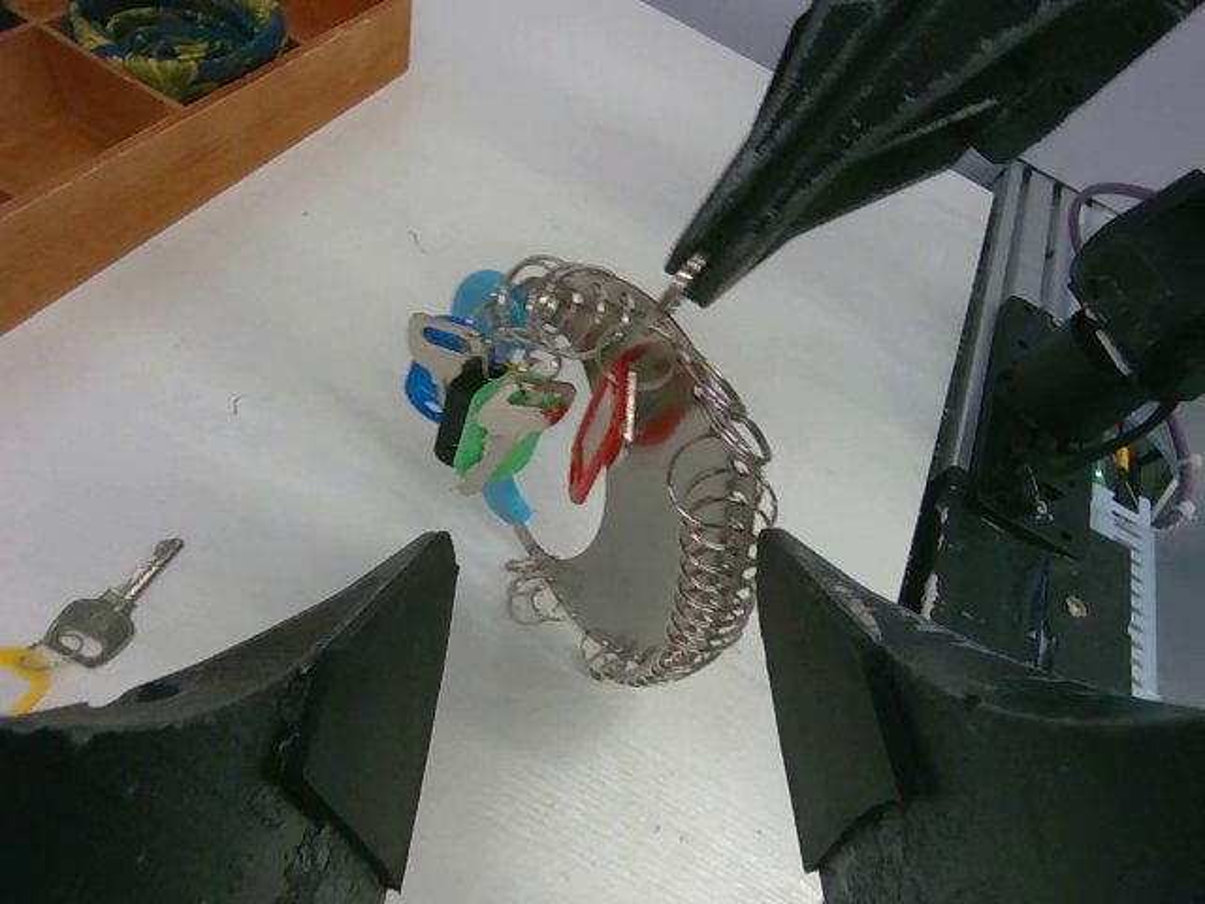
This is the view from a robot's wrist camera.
Can I get the width of the red tag seen at (605, 434)?
Answer: 13 millimeters
